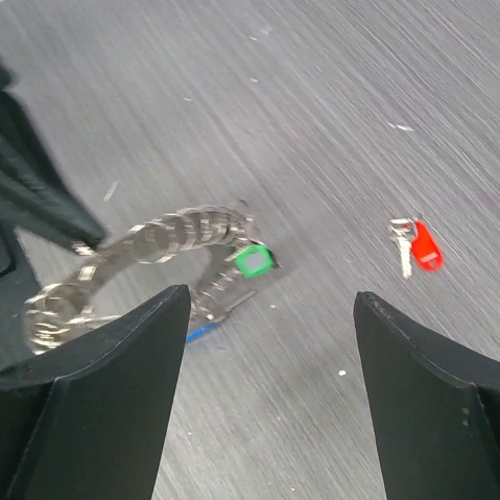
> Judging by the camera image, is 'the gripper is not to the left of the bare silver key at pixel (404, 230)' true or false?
false
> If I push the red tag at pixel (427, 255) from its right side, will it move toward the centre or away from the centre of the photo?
toward the centre
